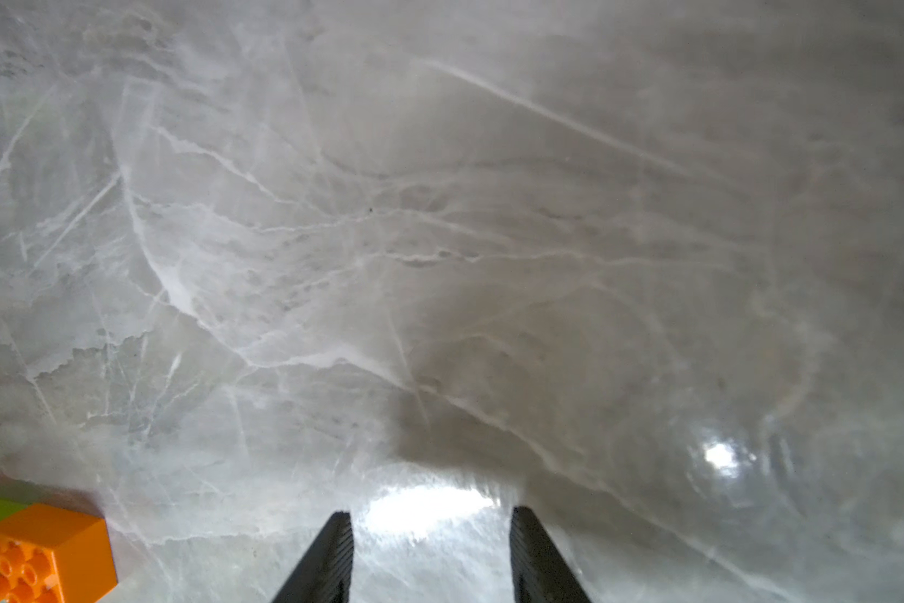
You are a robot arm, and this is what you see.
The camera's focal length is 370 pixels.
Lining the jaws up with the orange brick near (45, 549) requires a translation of 15cm left and 5cm down.
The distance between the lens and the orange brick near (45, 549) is 15cm.
